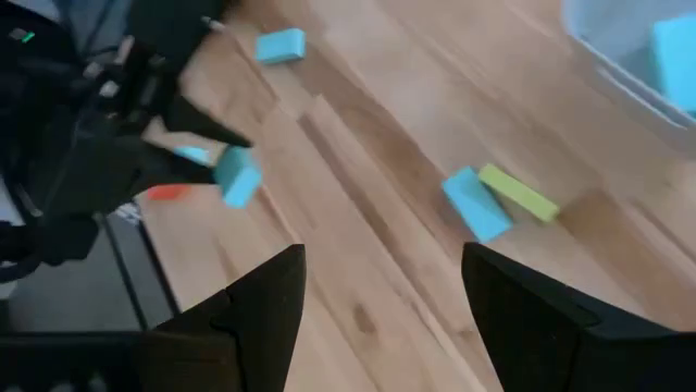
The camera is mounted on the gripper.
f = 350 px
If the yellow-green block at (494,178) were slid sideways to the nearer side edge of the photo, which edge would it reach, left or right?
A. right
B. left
A. right
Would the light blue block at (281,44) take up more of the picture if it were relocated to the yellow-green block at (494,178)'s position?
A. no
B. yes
B. yes
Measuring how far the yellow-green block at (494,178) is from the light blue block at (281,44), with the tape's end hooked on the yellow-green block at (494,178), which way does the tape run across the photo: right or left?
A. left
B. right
A. left
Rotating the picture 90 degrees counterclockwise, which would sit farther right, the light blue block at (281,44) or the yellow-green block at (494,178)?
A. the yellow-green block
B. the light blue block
A. the yellow-green block
